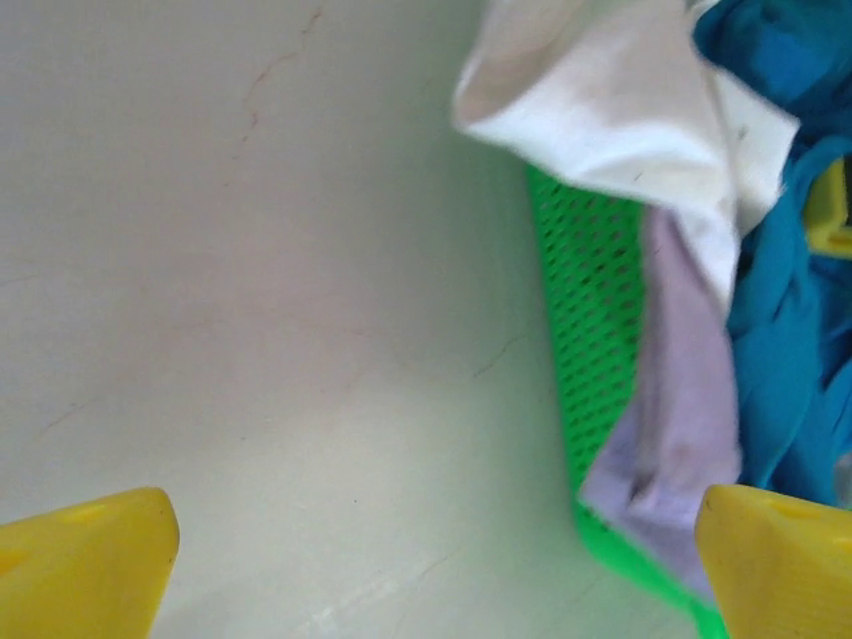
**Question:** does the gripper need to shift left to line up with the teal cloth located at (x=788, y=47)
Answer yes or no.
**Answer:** no

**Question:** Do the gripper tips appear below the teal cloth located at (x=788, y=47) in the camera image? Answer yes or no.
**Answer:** Yes.

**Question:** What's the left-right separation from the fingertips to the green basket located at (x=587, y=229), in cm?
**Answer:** Roughly 7.0 centimetres right for the green basket located at (x=587, y=229).

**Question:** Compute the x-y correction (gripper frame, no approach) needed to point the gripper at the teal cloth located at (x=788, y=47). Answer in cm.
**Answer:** In the gripper's own frame, pointing the fingers straight at the teal cloth located at (x=788, y=47) calls for a shift of 15.0 centimetres right and 8.1 centimetres up.

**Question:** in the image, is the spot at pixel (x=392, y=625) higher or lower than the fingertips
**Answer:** In the image, the spot at pixel (x=392, y=625) appears lower than the fingertips.

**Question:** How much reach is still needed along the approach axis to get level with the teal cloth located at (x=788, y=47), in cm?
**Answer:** 17.9 centimetres or so.

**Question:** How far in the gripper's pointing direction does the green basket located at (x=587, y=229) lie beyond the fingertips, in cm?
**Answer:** The green basket located at (x=587, y=229): 16.1 centimetres.

